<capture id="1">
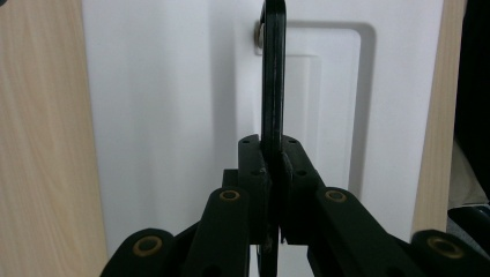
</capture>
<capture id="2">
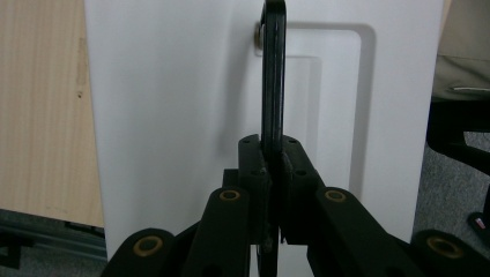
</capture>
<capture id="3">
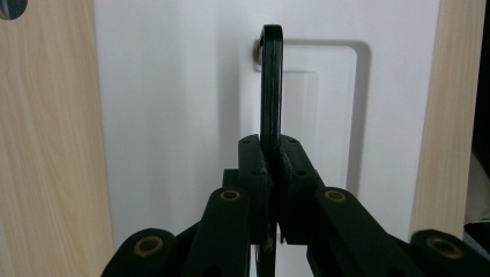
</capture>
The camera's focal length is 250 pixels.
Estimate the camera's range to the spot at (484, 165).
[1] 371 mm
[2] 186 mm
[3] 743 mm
[1]

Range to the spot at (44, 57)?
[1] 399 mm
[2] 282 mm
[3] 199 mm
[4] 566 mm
[2]

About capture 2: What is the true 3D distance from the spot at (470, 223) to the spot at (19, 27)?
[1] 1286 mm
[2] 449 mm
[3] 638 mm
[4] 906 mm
[1]

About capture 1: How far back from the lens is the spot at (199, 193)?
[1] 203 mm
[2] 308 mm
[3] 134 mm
[2]

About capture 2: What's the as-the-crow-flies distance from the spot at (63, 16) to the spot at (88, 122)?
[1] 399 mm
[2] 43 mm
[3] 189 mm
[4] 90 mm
[4]

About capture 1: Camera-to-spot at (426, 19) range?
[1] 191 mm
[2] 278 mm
[2]

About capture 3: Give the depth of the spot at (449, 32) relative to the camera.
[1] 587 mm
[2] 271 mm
[2]

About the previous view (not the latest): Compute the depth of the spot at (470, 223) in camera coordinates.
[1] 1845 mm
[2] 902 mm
[2]

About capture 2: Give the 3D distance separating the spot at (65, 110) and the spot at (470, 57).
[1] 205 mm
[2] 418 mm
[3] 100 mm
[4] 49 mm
[2]

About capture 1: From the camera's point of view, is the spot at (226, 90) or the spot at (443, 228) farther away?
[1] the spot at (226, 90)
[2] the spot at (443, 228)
[2]

